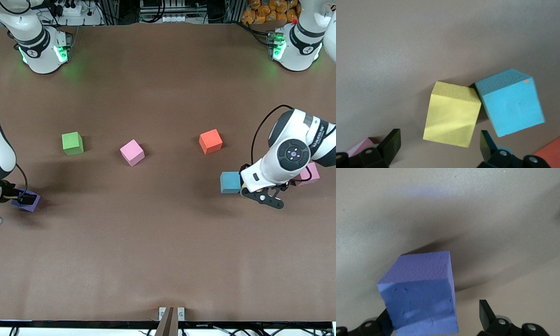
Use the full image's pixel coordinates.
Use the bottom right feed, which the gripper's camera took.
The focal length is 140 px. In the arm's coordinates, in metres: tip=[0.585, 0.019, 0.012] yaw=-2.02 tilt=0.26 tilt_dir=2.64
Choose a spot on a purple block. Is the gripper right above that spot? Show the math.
Purple block: at (420, 292)
Going straight down, the gripper lands at: (440, 293)
Error right in the picture ≈ -0.010 m
Error up in the picture ≈ 0.049 m
Picture right, in the arm's axes = (cos(yaw), sin(yaw)) = (cos(-2.02), sin(-2.02)) = (-0.434, -0.901)
Picture up, in the arm's axes = (-sin(yaw), cos(yaw)) = (0.901, -0.434)
Move = error right × picture right + error up × picture up = -0.010 × (-0.434, -0.901) + 0.049 × (0.901, -0.434) = (0.048, -0.012) m
Goal = tip + move = (0.585, 0.019) + (0.048, -0.012) = (0.633, 0.007) m
Length of the move = √(0.048² + (-0.012)²) = 0.049 m
Lined up (within 0.02 m)? 0.049 ≥ 0.02, so no
